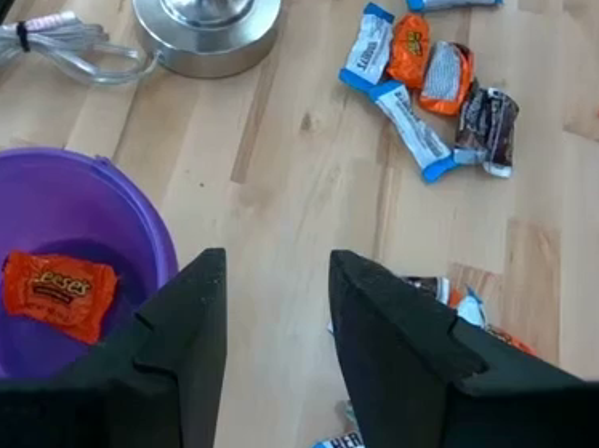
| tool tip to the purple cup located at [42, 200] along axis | 8.1 inches |
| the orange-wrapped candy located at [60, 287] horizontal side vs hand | left |
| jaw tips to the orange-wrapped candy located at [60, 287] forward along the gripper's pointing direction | 8.2 inches |
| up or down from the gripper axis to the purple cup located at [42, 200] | down |
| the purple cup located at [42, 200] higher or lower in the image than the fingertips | higher |
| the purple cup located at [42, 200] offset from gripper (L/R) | left: 5.2 inches |
